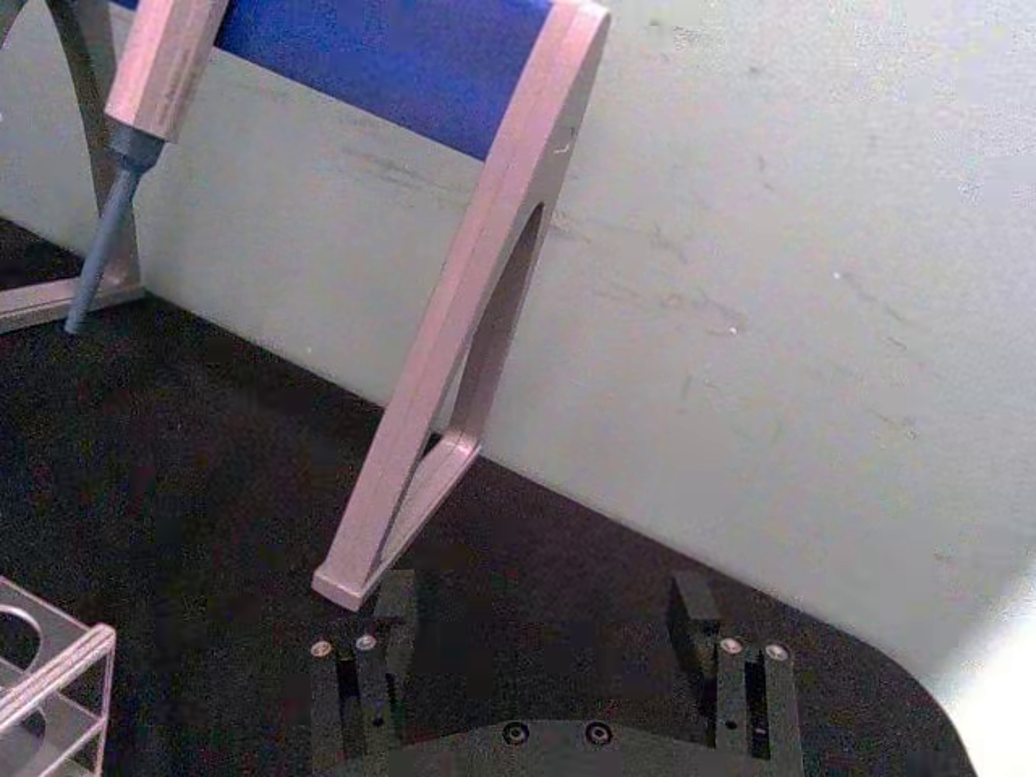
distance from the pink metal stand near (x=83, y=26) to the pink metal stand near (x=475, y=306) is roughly 28.9 centimeters
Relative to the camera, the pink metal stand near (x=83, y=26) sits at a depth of 34.9 centimeters.
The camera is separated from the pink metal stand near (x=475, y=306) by 26.8 centimeters.
